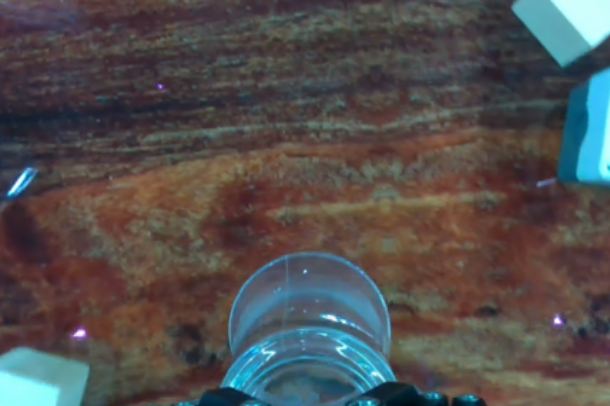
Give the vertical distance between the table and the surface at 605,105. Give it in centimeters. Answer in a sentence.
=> Its height is 7.6 centimeters.
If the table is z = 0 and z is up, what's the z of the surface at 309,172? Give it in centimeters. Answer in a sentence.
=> It's 0.0 centimeters up.
